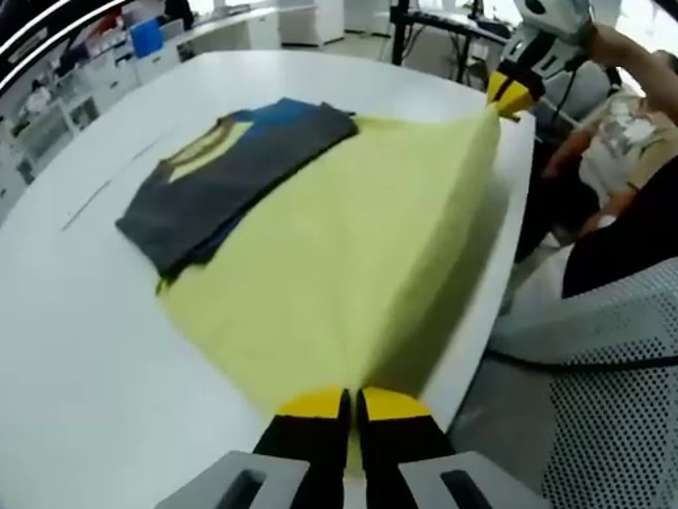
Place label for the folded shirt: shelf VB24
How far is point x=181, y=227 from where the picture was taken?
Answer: 10.2 inches.
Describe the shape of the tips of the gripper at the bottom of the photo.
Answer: The two tips are rounded on the outside and meet along a straight line, together making a low dome.
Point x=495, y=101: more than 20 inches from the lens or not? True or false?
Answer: False.
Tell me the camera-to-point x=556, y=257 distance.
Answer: 9.6 inches.
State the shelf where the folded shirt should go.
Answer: Shelf VB24
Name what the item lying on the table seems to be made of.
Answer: Soft fabric
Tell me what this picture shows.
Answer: A gripper holds one end of a yellow-green garment with dark grey and blue parts on a white table, while another gripper holds it at the far right and a person sits nearby.
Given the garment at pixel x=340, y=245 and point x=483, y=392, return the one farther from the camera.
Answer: The garment at pixel x=340, y=245.
